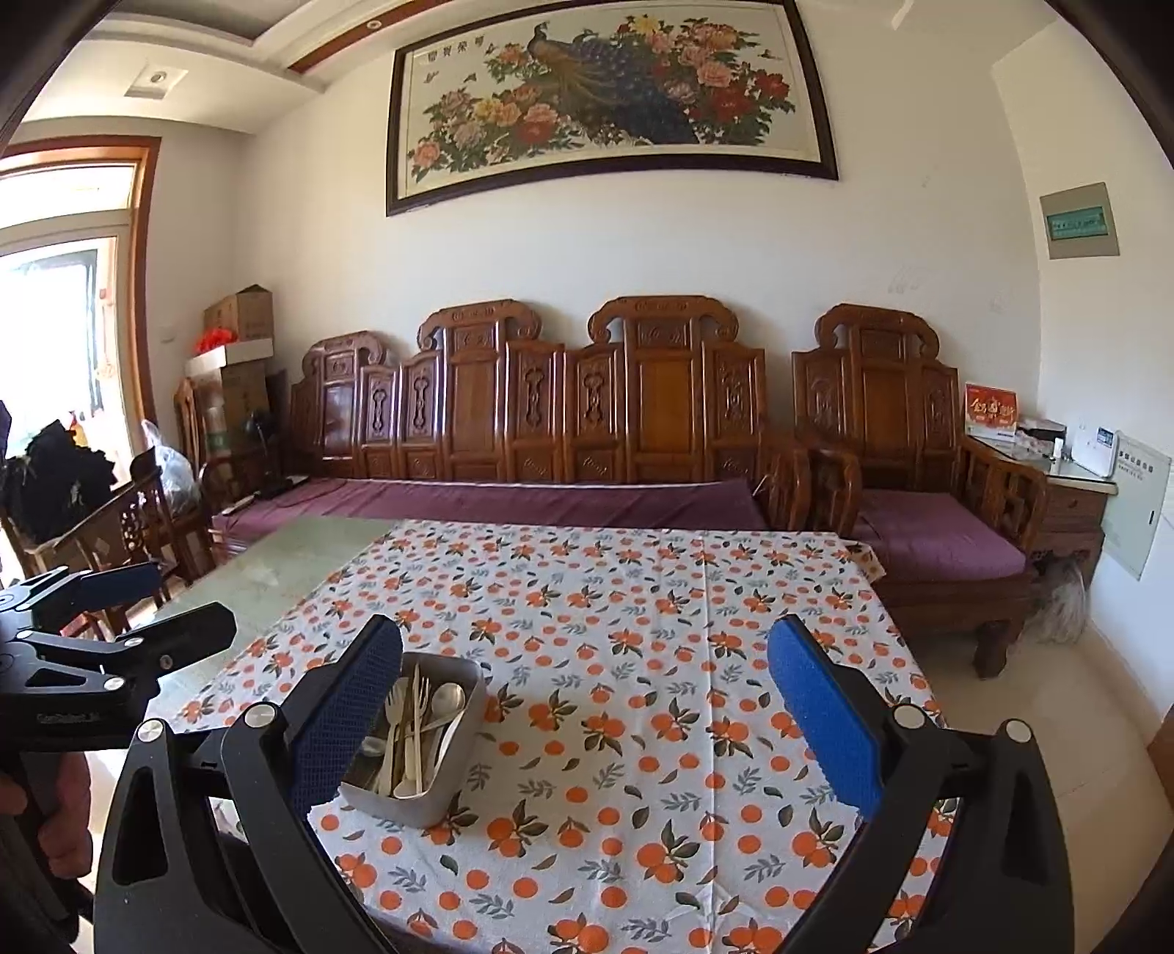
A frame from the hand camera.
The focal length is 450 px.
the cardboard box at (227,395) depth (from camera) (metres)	1.58
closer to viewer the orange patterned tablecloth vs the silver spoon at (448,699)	orange patterned tablecloth
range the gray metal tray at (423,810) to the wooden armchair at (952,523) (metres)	1.44
